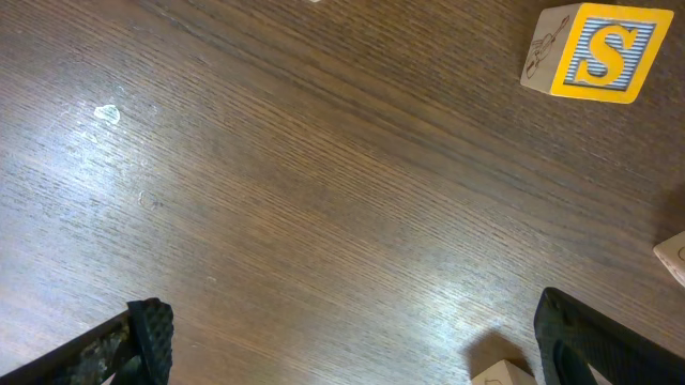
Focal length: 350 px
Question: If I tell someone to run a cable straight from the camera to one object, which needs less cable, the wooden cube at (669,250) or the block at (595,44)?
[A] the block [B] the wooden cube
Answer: [A] the block

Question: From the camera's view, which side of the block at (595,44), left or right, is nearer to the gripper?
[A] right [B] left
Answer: [B] left

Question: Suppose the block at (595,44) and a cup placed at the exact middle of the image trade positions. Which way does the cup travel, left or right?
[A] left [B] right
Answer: [B] right

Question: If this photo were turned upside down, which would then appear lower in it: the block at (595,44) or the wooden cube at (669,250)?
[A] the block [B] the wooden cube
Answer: [A] the block

